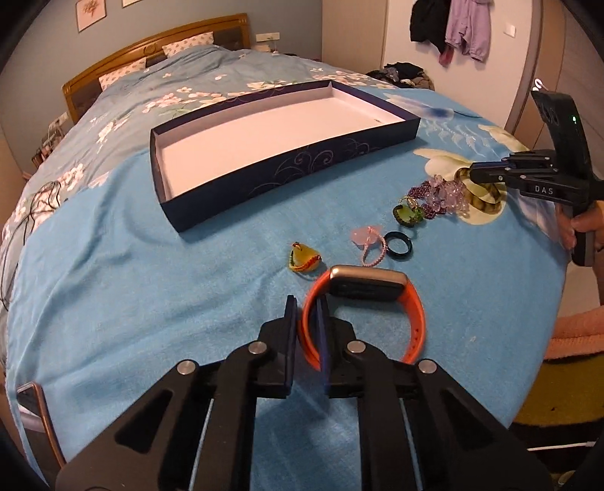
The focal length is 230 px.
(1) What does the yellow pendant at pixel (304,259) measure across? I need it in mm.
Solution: To grasp the yellow pendant at pixel (304,259), the gripper must open about 20 millimeters.
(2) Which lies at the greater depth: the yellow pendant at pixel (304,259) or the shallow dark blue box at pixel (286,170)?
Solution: Of the yellow pendant at pixel (304,259) and the shallow dark blue box at pixel (286,170), the one farther from the camera is the shallow dark blue box.
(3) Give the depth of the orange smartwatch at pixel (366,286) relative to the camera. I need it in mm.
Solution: The camera sees the orange smartwatch at pixel (366,286) at a depth of 120 millimeters.
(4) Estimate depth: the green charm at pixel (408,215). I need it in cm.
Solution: The green charm at pixel (408,215) appears at a camera distance of 16.6 centimeters.
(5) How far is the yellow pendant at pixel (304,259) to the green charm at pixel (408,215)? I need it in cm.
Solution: distance from the yellow pendant at pixel (304,259) to the green charm at pixel (408,215) is roughly 9.0 centimeters
